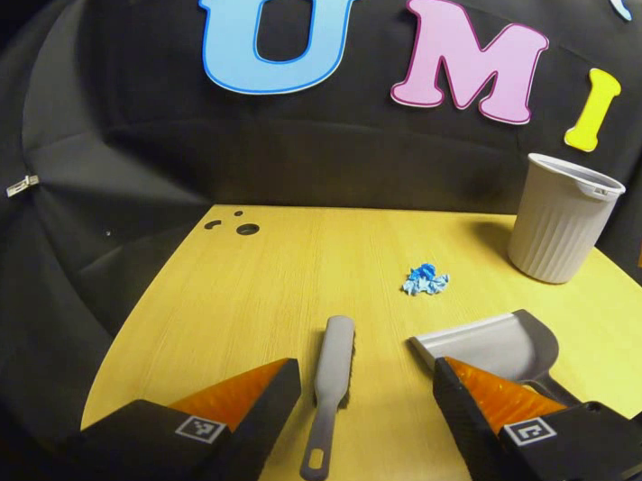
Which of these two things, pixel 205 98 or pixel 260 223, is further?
pixel 260 223

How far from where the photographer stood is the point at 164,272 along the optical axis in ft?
1.606

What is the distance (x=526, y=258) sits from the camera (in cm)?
46.4

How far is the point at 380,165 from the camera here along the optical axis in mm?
611

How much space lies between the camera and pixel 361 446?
0.228 metres

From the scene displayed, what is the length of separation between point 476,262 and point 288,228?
42.2cm

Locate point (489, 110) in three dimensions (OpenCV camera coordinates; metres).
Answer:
(0.348, -0.320, 0.480)

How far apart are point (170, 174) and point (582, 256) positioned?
931 mm

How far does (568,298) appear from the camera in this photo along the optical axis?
379mm

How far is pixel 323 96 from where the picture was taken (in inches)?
20.19

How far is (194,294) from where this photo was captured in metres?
0.443

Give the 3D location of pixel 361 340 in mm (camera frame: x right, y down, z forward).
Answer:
(51, 158, 373)

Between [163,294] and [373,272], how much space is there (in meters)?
0.378

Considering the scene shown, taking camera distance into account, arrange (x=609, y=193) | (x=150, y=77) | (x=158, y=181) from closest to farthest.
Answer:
1. (x=609, y=193)
2. (x=150, y=77)
3. (x=158, y=181)

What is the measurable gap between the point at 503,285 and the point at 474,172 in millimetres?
314

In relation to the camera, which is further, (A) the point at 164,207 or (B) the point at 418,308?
(A) the point at 164,207

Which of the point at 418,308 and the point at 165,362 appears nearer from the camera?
the point at 165,362

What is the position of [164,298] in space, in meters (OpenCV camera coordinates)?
(-0.266, 0.110, 0.427)

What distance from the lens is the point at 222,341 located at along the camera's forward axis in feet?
1.177

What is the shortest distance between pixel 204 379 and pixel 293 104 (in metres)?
0.558

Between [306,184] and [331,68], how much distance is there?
30.3 cm

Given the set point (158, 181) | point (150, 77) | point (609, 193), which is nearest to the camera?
point (609, 193)

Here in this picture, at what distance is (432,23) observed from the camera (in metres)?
0.379
